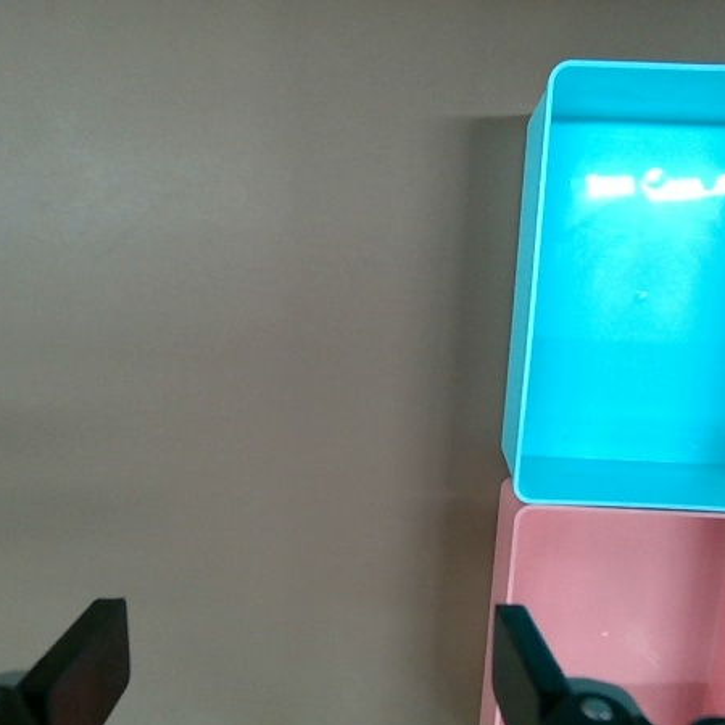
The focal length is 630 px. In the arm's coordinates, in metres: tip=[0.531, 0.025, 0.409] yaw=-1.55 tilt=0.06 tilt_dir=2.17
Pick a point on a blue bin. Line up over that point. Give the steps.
Blue bin: at (529, 290)
Where the gripper would land: (361, 389)
Gap right in the image ≈ 0.128 m
Gap up in the image ≈ 0.085 m
Image right, in the arm's axes = (cos(yaw), sin(yaw)) = (cos(-1.55), sin(-1.55)) = (0.021, -1.000)
Image up, in the arm's axes = (-sin(yaw), cos(yaw)) = (1.000, 0.021)
Move = gap right × image right + gap up × image up = 0.128 × (0.021, -1.000) + 0.085 × (1.000, 0.021) = (0.088, -0.126) m
Goal = tip + move = (0.531, 0.025) + (0.088, -0.126) = (0.619, -0.101) m
Length of the move = √(0.088² + (-0.126)²) = 0.154 m
Lined up already (within 0.02 m)? 0.154 ≥ 0.02, so no
